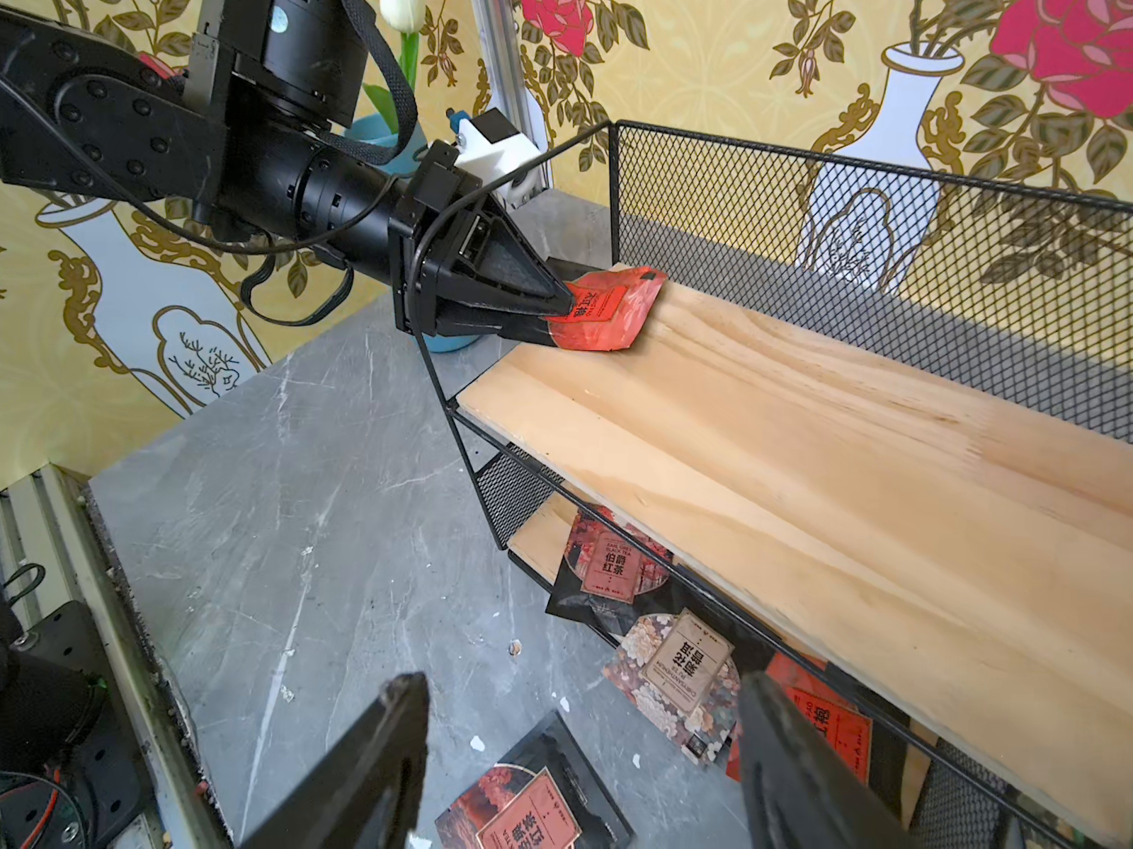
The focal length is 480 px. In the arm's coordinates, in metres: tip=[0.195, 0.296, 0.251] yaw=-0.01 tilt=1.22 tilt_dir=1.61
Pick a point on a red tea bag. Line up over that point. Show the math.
Red tea bag: at (617, 296)
Going straight down, the gripper lands at: (607, 780)
Offset right in the image ≈ 0.016 m
Offset up in the image ≈ 0.212 m
Image right, in the arm's axes = (cos(yaw), sin(yaw)) = (cos(-0.01), sin(-0.01)) = (1.000, -0.010)
Image up, in the arm's axes = (-sin(yaw), cos(yaw)) = (0.010, 1.000)
Move = offset right × image right + offset up × image up = 0.016 × (1.000, -0.010) + 0.212 × (0.010, 1.000) = (0.018, 0.212) m
New position = tip + move = (0.195, 0.296) + (0.018, 0.212) = (0.213, 0.508) m
Length of the move = √(0.018² + 0.212²) = 0.213 m
Lined up before moving (within 0.02 m)? 0.213 ≥ 0.02, so no
